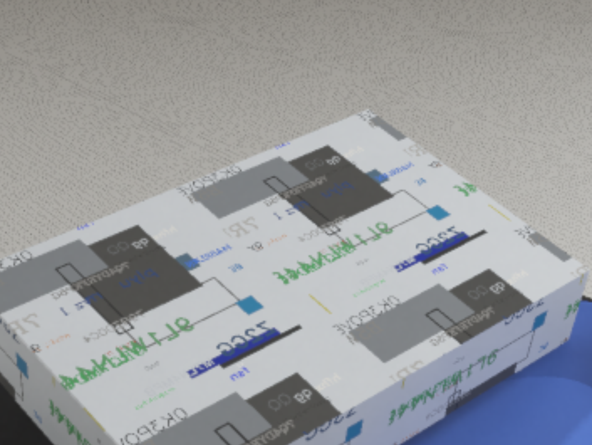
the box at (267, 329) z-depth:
667 millimetres
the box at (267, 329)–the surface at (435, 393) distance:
98 millimetres
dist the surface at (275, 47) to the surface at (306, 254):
1299 millimetres
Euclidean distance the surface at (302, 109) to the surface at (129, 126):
217 millimetres
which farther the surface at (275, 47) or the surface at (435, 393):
the surface at (275, 47)
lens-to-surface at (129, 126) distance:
1577 millimetres
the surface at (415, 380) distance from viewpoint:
657 millimetres
